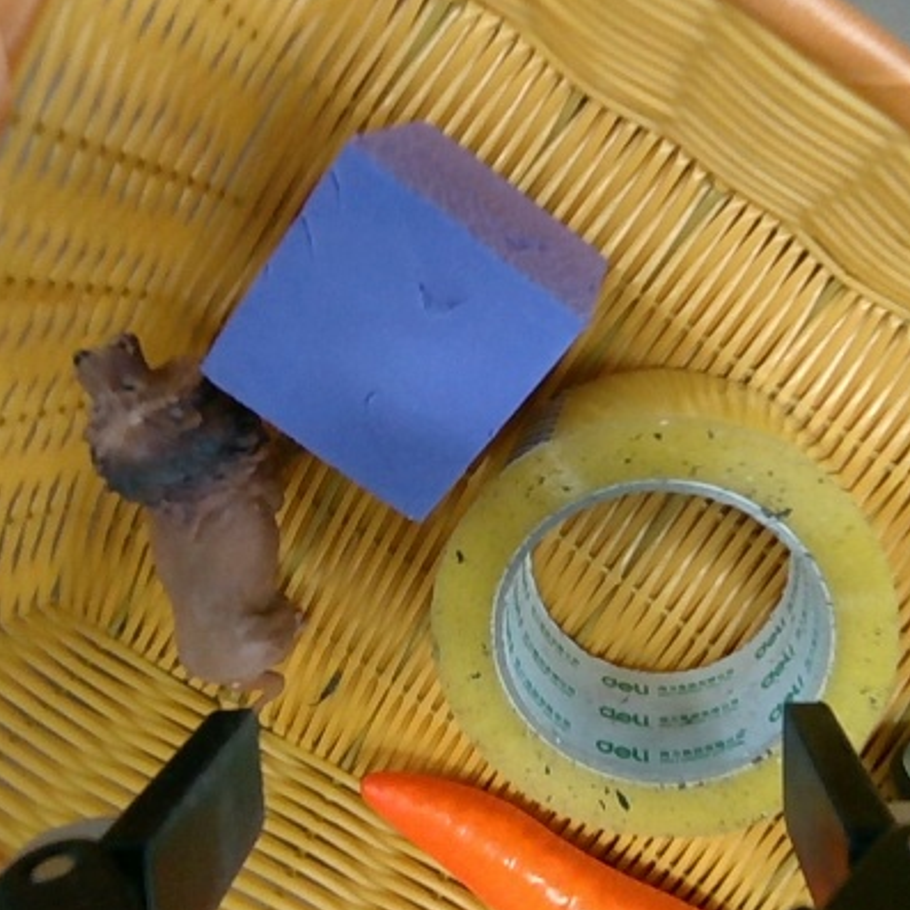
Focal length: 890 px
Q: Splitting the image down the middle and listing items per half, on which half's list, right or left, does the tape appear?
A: Right.
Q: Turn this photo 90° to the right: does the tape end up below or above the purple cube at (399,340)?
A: Below.
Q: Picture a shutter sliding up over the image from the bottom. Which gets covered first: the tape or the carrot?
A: The carrot.
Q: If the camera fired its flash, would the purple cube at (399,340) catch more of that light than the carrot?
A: Yes.
